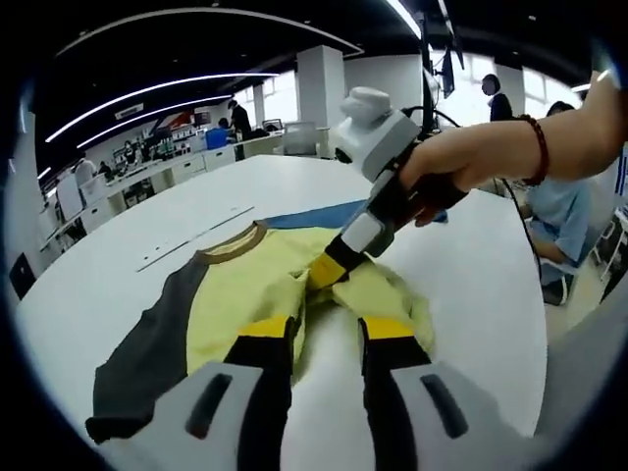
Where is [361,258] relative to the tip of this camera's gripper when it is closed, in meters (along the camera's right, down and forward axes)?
(0.035, -0.027, 0.049)

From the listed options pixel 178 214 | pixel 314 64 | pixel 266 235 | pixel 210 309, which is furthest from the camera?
pixel 314 64

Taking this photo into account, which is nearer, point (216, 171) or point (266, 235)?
point (266, 235)

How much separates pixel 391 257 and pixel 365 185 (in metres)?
0.295

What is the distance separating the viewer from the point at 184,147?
4.245 metres

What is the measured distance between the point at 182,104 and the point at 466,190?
717.7 cm

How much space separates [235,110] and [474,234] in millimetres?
4818

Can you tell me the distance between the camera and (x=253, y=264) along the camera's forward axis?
0.875 ft

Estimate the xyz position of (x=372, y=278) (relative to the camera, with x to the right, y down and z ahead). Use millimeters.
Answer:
(41, 40, 167)

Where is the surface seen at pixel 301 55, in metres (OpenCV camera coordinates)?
(-0.474, -3.911, 3.379)

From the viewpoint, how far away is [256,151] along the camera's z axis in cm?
313.9

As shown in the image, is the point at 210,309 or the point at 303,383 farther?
the point at 210,309

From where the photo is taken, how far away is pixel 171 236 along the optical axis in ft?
1.155

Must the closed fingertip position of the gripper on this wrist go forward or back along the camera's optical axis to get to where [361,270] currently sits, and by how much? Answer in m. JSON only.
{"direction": "forward", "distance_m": 0.050}

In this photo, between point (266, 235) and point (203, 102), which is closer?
point (266, 235)

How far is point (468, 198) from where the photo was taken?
1.411ft

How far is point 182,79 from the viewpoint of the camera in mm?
3010

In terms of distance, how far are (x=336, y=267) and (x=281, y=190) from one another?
1.290 feet

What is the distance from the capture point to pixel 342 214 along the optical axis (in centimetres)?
37.6

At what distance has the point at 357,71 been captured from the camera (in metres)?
4.023

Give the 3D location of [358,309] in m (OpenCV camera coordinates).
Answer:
(0.029, 0.063, 0.156)

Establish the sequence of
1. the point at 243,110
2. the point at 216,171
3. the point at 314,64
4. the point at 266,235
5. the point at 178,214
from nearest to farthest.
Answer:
the point at 266,235 < the point at 178,214 < the point at 216,171 < the point at 314,64 < the point at 243,110

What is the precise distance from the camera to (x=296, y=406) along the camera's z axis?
11.7 centimetres

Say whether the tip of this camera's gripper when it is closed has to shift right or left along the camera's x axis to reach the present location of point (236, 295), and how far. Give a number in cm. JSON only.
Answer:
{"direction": "left", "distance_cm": 9.7}

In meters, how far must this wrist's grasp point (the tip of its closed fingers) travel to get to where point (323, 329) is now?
0.070

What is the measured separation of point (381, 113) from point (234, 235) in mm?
306
